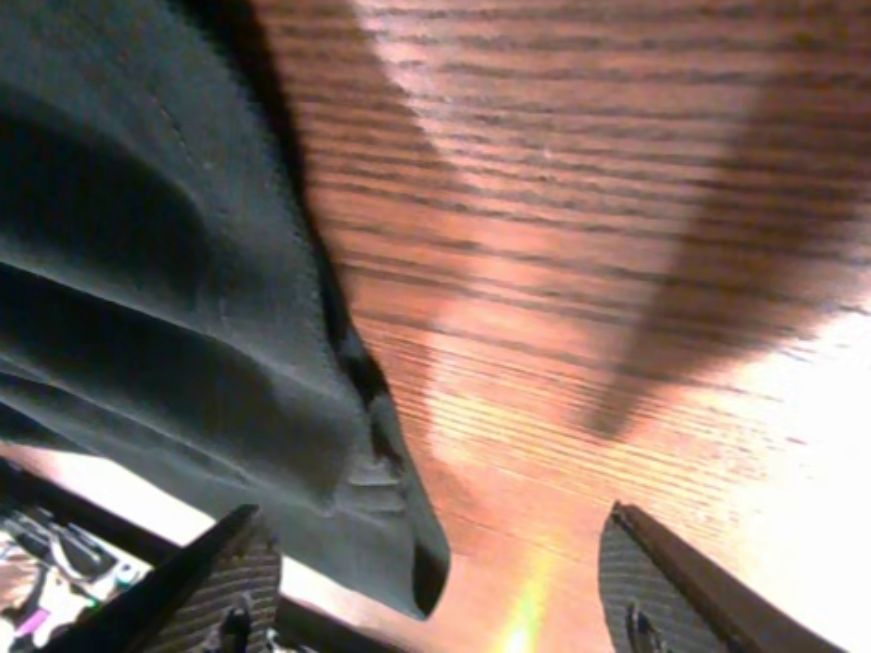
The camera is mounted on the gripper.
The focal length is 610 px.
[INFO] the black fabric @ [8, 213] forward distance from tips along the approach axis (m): 0.023
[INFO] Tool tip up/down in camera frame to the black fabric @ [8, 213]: up
